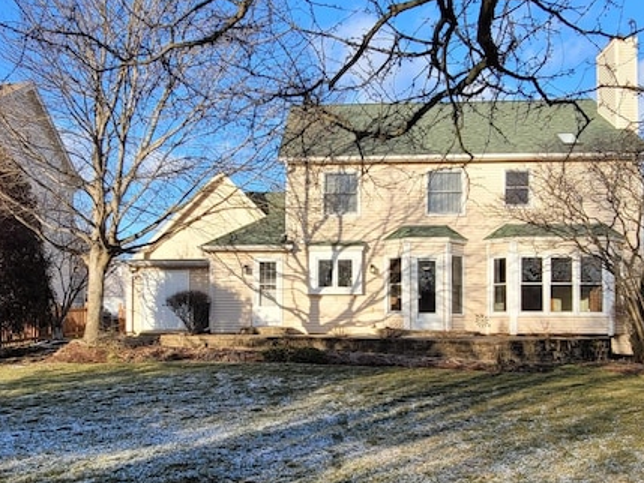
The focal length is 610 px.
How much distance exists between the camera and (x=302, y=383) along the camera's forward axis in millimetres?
9097

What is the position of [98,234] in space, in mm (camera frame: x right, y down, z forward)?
(-4648, -131, 12770)

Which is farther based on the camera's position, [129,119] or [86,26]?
[129,119]

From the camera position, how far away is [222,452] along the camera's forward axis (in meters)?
5.52

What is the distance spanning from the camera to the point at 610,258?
11.9 metres

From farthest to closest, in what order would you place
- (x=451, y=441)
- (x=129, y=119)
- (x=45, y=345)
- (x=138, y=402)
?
(x=45, y=345)
(x=129, y=119)
(x=138, y=402)
(x=451, y=441)

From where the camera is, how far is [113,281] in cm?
4676

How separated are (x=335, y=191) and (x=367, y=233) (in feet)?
4.98

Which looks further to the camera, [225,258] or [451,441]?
[225,258]

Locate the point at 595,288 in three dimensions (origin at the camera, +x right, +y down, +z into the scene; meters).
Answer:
(7.40, 1.29, 16.46)

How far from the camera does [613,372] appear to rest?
1072 centimetres

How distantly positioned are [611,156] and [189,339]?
9.69 metres

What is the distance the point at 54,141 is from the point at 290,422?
10.1 metres

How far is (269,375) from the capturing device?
9.72 metres

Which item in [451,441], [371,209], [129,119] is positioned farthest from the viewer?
[371,209]

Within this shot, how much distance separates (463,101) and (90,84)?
9.67 metres

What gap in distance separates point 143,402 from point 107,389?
1209 mm

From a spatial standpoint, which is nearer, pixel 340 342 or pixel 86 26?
pixel 86 26

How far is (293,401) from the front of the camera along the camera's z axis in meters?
7.84

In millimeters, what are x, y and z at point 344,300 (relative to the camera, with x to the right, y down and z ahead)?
(651, 1714, 17512)

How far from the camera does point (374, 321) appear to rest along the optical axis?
17244mm

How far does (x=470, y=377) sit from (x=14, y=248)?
10.5 metres

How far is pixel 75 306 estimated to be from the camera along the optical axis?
2813 centimetres
